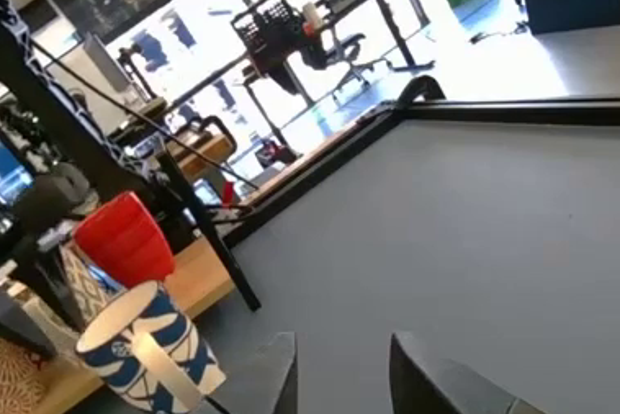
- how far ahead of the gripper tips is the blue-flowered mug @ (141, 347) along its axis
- Looks like 17.2 centimeters.
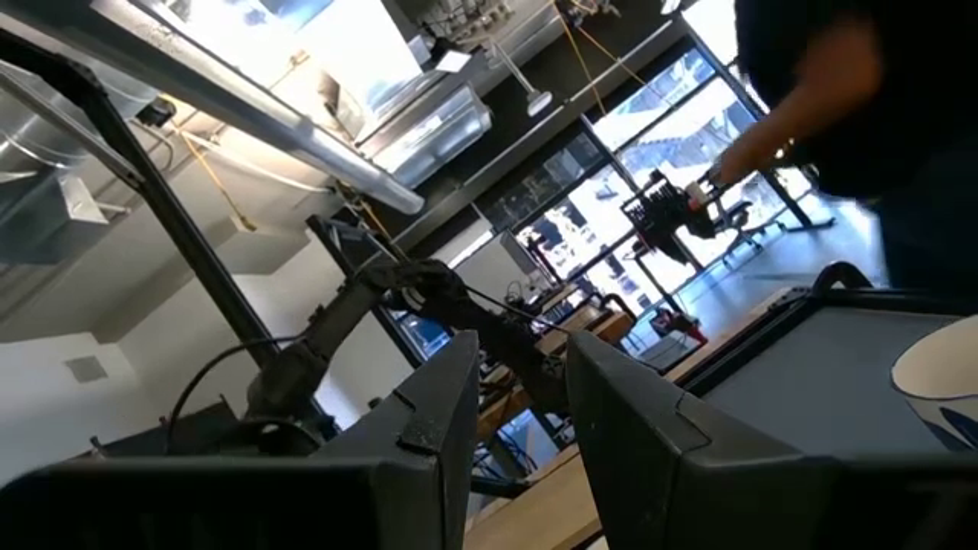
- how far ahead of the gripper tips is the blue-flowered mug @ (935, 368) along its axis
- Looks like 14.0 centimeters.
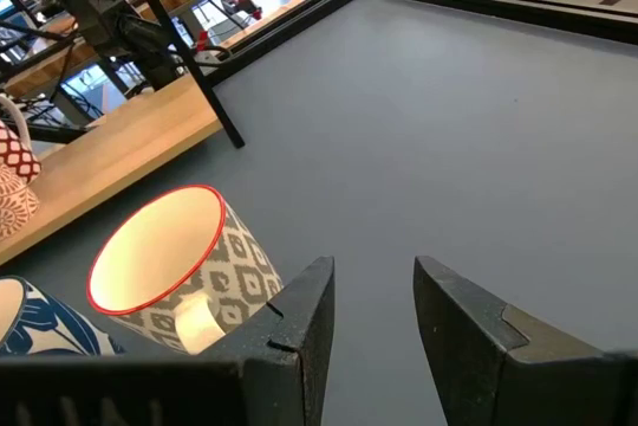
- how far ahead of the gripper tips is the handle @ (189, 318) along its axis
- Looks like 5.4 centimeters.
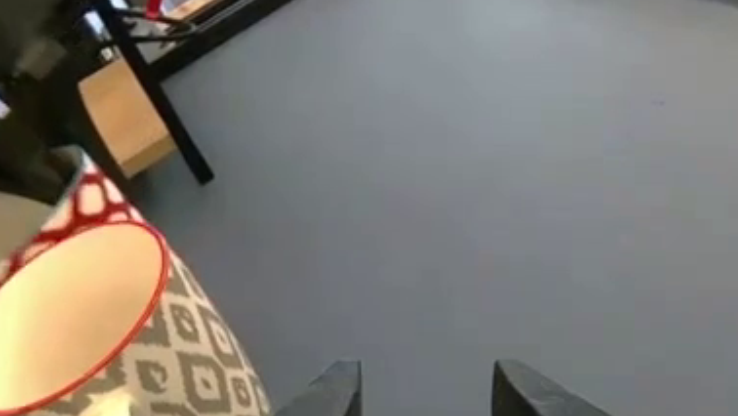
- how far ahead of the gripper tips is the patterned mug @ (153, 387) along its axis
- Looks like 7.9 centimeters.
